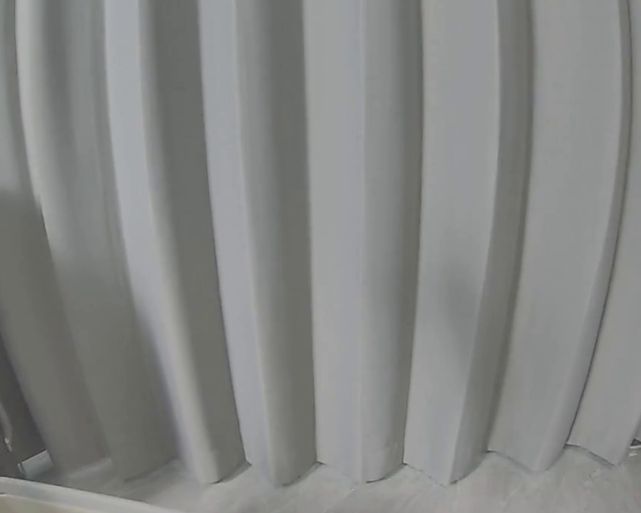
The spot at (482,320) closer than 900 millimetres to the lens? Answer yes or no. Yes
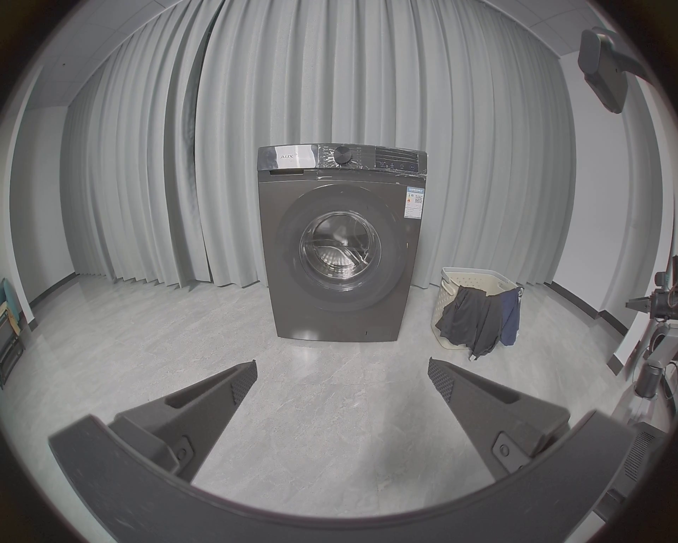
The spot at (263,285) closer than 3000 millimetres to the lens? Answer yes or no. Yes
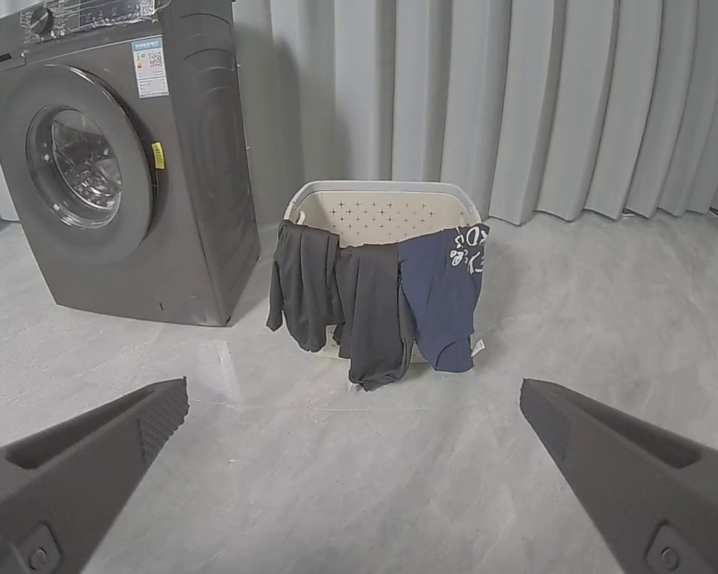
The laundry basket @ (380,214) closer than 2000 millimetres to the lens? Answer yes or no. Yes
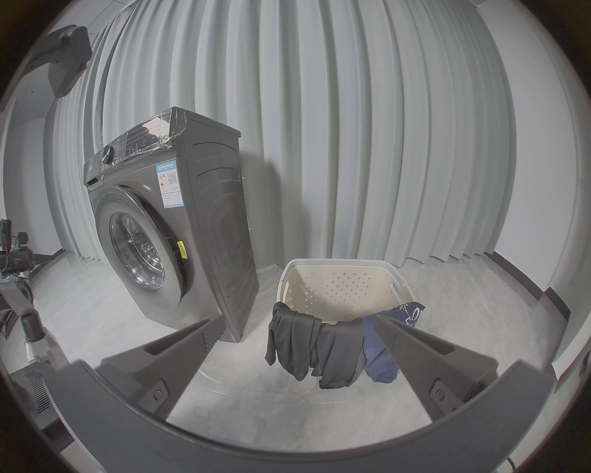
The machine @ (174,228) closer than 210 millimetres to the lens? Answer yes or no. No
